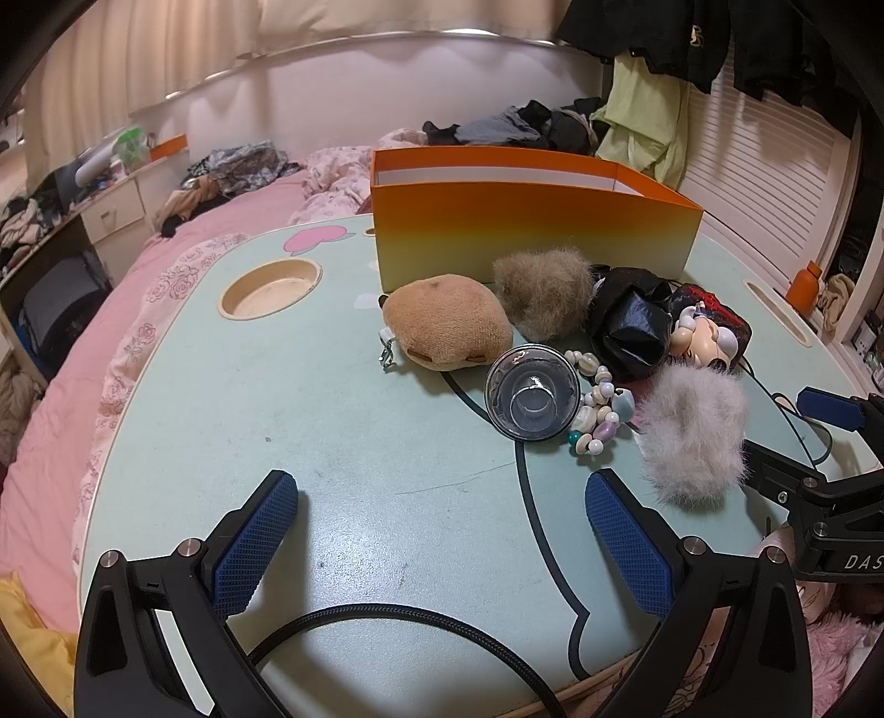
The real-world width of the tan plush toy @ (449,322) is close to 5.2 centimetres.
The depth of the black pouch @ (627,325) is 12.1 centimetres.
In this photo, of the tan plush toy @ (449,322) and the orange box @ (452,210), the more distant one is the orange box.
